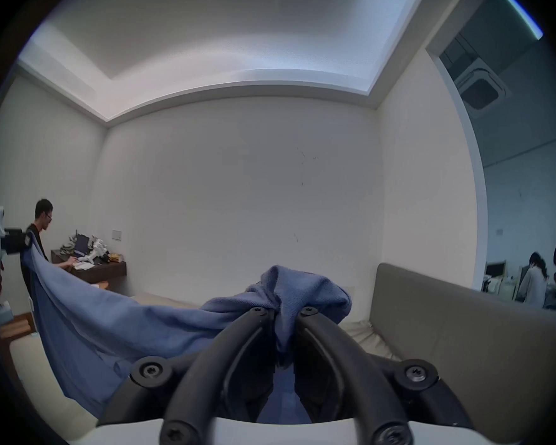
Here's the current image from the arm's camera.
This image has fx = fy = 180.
In three-dimensional space, how far apart are pixel (397, 130) and pixel (310, 125), in m? Digits only. 0.71
What distance is pixel (187, 223) from the camera at, in m? Digits only. 1.34
What is the direct line distance between pixel (253, 262) and pixel (187, 223), in m? Digits only. 0.62
is the camera less than 0.9 metres away from pixel (163, 154) no
Which has more distance from the camera: pixel (310, 125) or pixel (397, 130)? pixel (310, 125)
Along the viewing direction, how far away is pixel (363, 149), in m? Digits only. 1.31
Compute the depth of pixel (253, 262) in camera coordinates. (in m) Digits only. 1.29
depth of pixel (332, 234)
(in m) Digits only. 1.28
